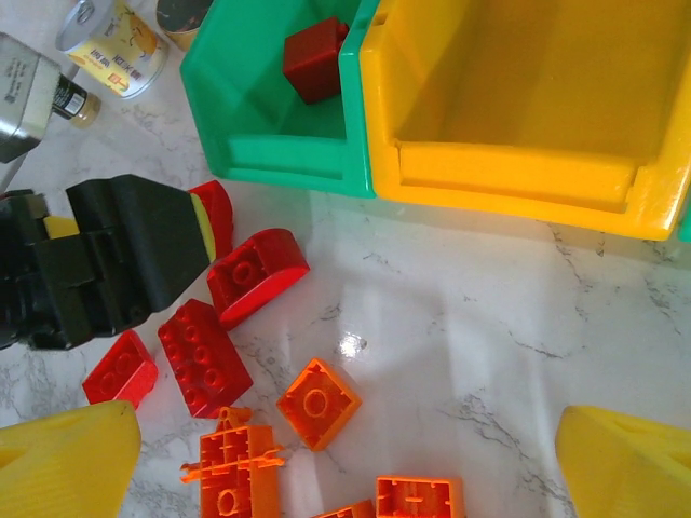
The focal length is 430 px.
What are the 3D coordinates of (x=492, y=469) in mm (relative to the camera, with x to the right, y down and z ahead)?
(60, 85, 173)

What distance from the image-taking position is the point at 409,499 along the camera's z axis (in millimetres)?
165

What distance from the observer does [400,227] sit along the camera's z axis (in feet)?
0.759

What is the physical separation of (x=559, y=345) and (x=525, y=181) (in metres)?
0.070

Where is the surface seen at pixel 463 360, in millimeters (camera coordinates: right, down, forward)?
(54, 45, 192)

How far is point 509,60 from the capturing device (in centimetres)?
23.1

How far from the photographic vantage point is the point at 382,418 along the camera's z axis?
0.655ft

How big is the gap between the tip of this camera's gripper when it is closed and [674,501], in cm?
5.7

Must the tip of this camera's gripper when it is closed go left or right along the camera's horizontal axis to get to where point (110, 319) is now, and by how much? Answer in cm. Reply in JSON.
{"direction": "left", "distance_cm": 9.4}

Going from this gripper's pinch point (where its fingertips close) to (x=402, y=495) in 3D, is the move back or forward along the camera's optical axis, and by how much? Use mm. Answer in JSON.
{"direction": "forward", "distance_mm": 77}

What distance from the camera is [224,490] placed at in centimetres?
20.2

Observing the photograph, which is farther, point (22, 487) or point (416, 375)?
point (416, 375)

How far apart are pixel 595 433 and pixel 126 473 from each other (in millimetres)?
96

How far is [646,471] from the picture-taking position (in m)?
0.067

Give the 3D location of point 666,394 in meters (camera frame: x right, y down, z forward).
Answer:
(0.119, 0.049, 0.156)

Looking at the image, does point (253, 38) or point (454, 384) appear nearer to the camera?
point (454, 384)

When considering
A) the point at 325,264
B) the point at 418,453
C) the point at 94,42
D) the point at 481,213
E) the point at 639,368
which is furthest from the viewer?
the point at 94,42

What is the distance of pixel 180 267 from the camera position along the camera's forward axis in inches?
7.62

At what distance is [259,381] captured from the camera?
23.7 centimetres

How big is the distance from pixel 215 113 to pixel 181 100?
14.9 centimetres

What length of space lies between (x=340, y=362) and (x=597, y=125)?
0.552 feet

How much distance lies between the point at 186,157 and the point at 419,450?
11.03 inches

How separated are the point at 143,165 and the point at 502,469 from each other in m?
0.352

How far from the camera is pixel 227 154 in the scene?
10.18 inches

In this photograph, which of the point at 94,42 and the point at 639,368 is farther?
the point at 94,42

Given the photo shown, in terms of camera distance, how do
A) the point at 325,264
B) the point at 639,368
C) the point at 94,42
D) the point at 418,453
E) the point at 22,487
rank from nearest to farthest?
1. the point at 22,487
2. the point at 639,368
3. the point at 418,453
4. the point at 325,264
5. the point at 94,42

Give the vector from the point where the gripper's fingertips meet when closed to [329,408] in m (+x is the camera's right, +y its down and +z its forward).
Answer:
(-0.008, 0.033, 0.108)
